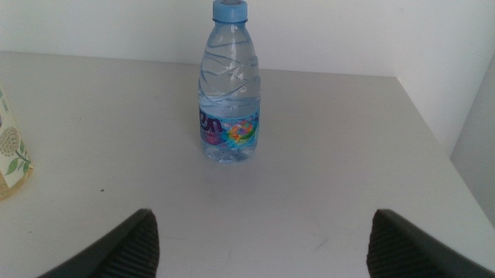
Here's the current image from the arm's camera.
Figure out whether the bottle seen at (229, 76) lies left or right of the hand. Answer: left
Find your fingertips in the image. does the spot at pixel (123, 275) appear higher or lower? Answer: lower
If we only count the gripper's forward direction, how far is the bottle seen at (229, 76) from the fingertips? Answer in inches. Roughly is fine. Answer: 9
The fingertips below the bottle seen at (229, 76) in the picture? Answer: yes
